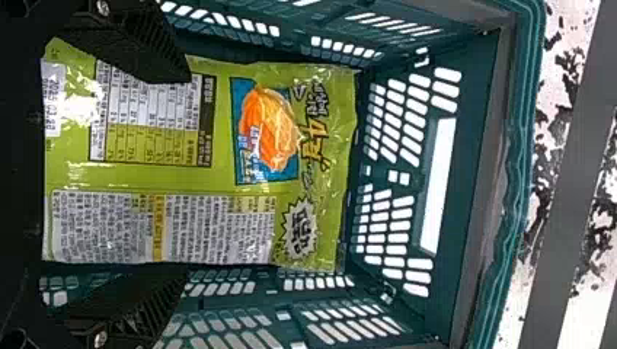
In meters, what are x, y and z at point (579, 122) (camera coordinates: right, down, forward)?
(1.353, -0.251, 1.559)

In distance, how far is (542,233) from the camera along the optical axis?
1.569m

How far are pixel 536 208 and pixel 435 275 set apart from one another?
1.699 meters

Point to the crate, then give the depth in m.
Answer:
(483, 175), 0.163 m

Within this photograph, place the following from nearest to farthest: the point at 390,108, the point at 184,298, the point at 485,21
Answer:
1. the point at 485,21
2. the point at 184,298
3. the point at 390,108

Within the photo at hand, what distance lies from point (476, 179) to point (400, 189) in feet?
0.230

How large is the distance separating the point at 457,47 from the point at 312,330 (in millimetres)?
191

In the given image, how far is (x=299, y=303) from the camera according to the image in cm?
22.0

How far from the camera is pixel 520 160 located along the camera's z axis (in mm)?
150

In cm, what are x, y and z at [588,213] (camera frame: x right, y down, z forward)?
(150.4, 21.6, 168.0)

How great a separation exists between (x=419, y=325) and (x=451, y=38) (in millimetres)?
177

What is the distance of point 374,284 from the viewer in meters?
0.252

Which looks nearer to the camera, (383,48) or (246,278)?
(383,48)

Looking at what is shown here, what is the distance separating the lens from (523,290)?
62.01 inches

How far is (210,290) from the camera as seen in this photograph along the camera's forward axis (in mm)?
226

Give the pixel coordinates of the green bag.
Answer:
[219,178]

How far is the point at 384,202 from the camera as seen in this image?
0.821 feet

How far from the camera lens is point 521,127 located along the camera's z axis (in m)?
0.152

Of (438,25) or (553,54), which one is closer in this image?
(438,25)
